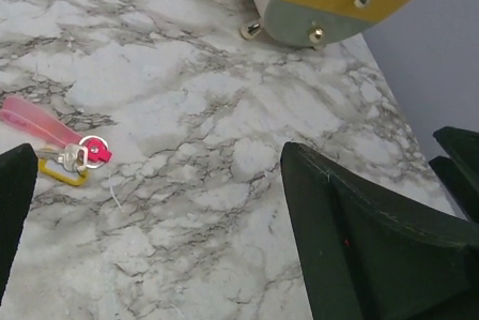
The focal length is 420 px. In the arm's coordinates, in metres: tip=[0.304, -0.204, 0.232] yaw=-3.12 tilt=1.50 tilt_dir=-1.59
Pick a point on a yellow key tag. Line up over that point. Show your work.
Yellow key tag: pixel (50, 169)
Spot straight below the gripper: (16, 278)
Gap right in the image ≈ 0.010 m
Gap up in the image ≈ 0.089 m
Image right, in the arm's axes = (cos(yaw), sin(yaw)) = (cos(-3.12), sin(-3.12)) = (-1.000, -0.022)
Image up, in the arm's axes = (-sin(yaw), cos(yaw)) = (0.022, -1.000)
Move = gap right × image right + gap up × image up = 0.010 × (-1.000, -0.022) + 0.089 × (0.022, -1.000) = (-0.008, -0.089) m
Goal = tip + move = (0.304, -0.204) + (-0.008, -0.089) = (0.296, -0.293) m
Length of the move = √((-0.008)² + (-0.089)²) = 0.089 m
Already lined up (within 0.02 m)? 0.089 ≥ 0.02, so no
